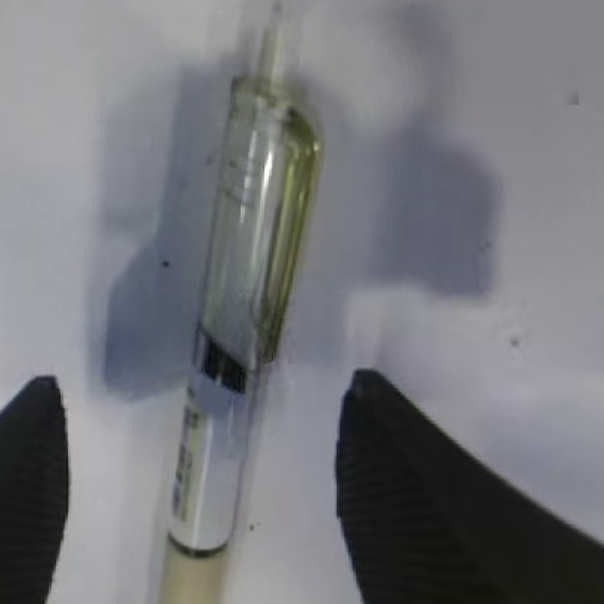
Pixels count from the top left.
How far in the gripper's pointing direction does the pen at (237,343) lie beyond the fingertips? roughly 5 mm
